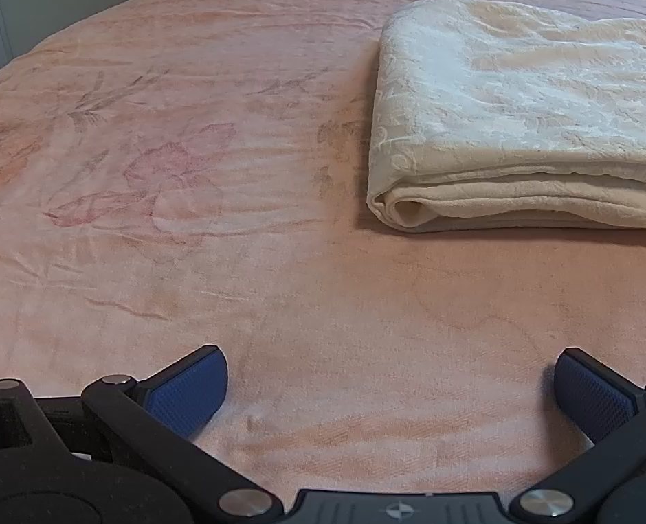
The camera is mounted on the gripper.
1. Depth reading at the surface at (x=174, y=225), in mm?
208 mm
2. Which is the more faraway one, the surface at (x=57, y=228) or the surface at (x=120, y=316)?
the surface at (x=57, y=228)
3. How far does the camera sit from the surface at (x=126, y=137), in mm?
272 mm
